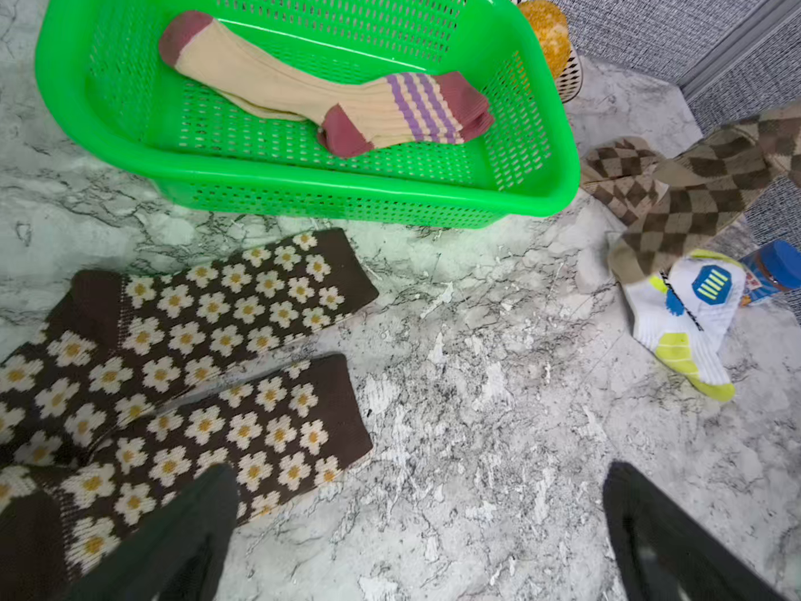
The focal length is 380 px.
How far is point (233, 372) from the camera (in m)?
0.259
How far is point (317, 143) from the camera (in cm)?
35.0
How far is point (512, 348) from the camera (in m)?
0.353
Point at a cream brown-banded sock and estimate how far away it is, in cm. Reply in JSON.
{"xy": [403, 107], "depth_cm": 38.9}
